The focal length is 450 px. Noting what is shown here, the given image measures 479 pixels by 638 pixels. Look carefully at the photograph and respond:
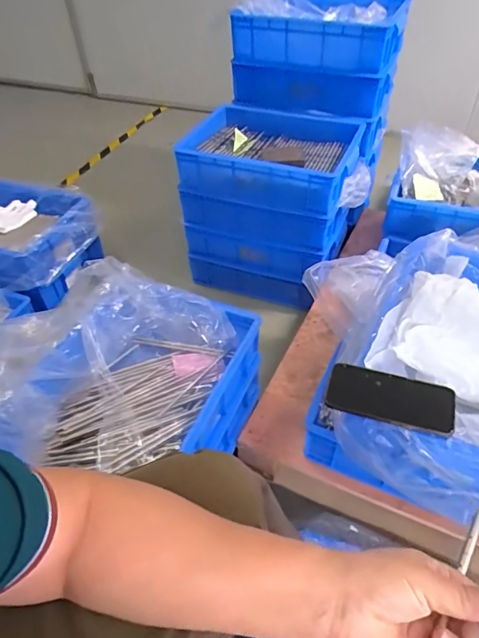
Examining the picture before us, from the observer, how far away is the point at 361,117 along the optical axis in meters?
1.121

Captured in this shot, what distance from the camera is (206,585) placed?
314 millimetres

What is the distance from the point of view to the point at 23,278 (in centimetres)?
121.6

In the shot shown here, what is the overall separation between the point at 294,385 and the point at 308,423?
203 mm

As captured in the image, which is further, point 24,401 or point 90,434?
point 90,434

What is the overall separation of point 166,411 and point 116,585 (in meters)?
0.444

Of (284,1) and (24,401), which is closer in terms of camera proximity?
(24,401)

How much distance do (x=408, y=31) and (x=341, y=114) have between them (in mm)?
1375

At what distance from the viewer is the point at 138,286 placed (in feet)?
2.790

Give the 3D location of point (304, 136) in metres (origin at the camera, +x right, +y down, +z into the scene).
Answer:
(0.165, -0.461, 1.146)

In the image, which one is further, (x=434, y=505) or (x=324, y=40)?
(x=324, y=40)

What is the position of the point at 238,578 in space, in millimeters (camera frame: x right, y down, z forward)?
(-1, 183, 313)

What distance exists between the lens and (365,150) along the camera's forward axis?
115.8 centimetres

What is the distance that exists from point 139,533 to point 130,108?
261.0 centimetres

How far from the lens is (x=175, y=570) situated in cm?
31.8

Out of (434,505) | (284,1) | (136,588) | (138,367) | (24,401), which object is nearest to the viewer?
(136,588)

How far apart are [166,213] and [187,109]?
80.0 cm

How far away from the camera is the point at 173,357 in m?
0.852

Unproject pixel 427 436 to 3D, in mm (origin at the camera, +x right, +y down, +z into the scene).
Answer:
(237, 148, 560)

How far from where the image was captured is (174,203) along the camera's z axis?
1601 millimetres

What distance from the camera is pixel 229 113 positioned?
3.825ft

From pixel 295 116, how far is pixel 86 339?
0.766 meters

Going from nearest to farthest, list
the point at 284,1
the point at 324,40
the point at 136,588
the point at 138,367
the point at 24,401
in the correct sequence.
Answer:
the point at 136,588, the point at 24,401, the point at 138,367, the point at 324,40, the point at 284,1
